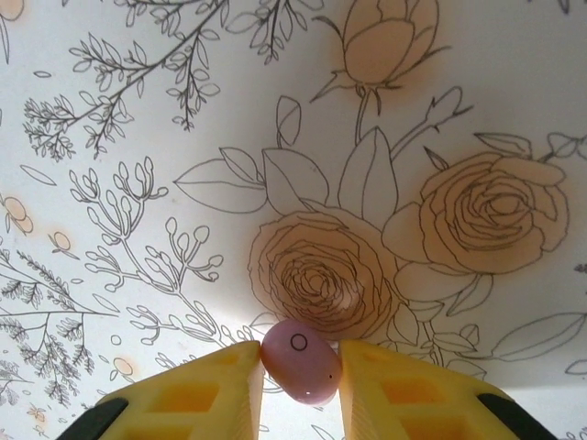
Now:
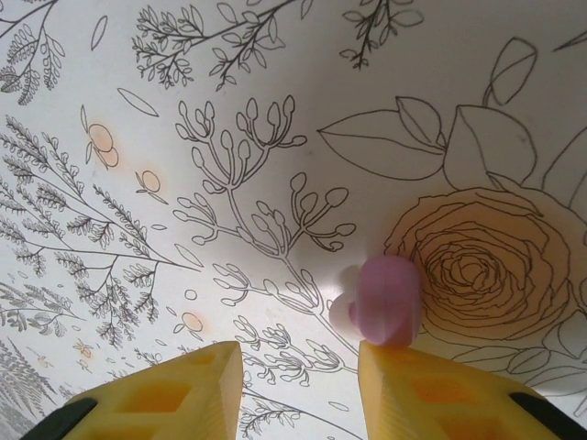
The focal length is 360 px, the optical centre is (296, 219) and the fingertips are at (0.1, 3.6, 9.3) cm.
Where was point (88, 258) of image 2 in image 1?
[25, 320]
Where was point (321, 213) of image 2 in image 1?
[194, 249]
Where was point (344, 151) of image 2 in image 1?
[196, 196]
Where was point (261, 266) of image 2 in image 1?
[164, 303]
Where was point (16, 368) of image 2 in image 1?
out of view
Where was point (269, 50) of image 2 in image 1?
[123, 124]
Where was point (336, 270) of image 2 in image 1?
[220, 297]
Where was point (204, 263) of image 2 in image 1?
[119, 308]
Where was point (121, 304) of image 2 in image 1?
[61, 360]
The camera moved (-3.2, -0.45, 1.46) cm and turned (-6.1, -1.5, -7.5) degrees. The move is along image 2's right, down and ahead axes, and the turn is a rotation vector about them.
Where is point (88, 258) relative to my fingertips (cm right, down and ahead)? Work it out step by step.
Match in image 1: (25, 320)
Lens distortion: small
Corrected for the turn = (25, 320) rotated by (6.1, 1.5, 7.5) degrees = (36, 244)
Parallax in x = 36 - 88 = -52 px
Pixels from centre = 36 - 296 = -260 px
Depth = (focal length × move right - pixels from centre × move ahead) / parallax = (360 × (-3.2) - (-260) × 1.46) / (-52) = (-1152 - (-379.6)) / (-52) = -772.4 / (-52) = 14.9 cm
Right of the camera = (x - centre x) × depth / focal length = (88 - 296) × 14.9 / 360 = -8.6 cm
Down from the camera = (y - centre y) × depth / focal length = (258 - 219) × 14.9 / 360 = 1.6 cm
From the fingertips = (right, down, depth) - fingertips = (-8.6, 1.6, 14.9) - (0.1, 3.6, 9.3) = (-8.7, -2.0, 5.6) cm
Would the fingertips close on that exact spot? no
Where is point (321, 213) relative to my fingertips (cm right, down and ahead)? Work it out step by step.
Match in image 1: (194, 249)
Lens distortion: small
Corrected for the turn = (194, 249) rotated by (6.1, 1.5, 7.5) degrees = (204, 198)
Parallax in x = 204 - 321 = -117 px
Pixels from centre = 204 - 296 = -92 px
Depth = (focal length × move right - pixels from centre × move ahead) / parallax = (360 × (-3.2) - (-92) × 1.46) / (-117) = (-1152 - (-134.32)) / (-117) = -1017.68 / (-117) = 8.7 cm
Right of the camera = (x - centre x) × depth / focal length = (321 - 296) × 8.7 / 360 = 0.6 cm
Down from the camera = (y - centre y) × depth / focal length = (213 - 219) × 8.7 / 360 = -0.1 cm
From the fingertips = (right, down, depth) - fingertips = (0.6, -0.1, 8.7) - (0.1, 3.6, 9.3) = (0.5, -3.7, -0.6) cm
Would the fingertips close on that exact spot? no
